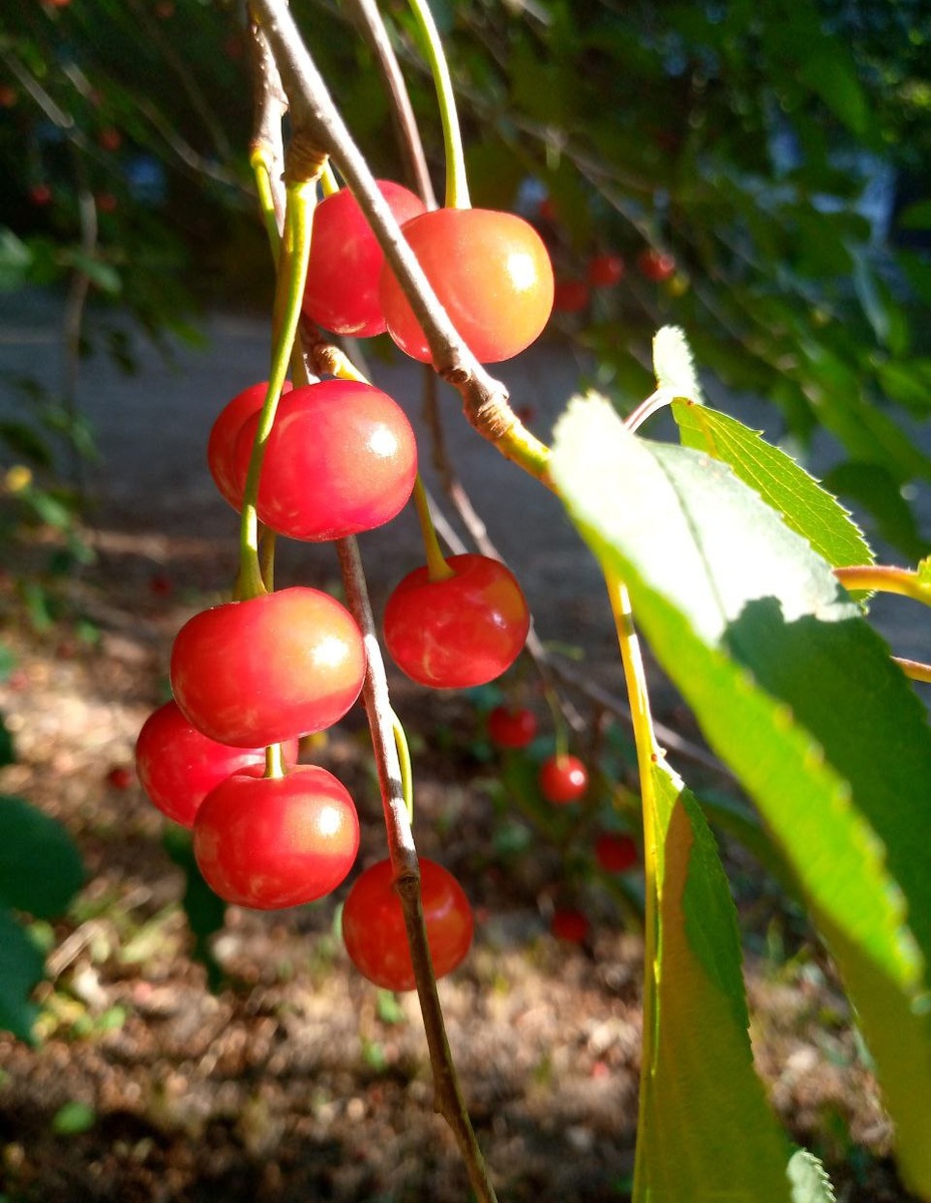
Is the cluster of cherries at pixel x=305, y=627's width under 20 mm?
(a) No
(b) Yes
a
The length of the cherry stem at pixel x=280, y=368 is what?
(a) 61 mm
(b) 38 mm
b
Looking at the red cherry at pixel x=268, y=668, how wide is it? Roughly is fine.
18 mm
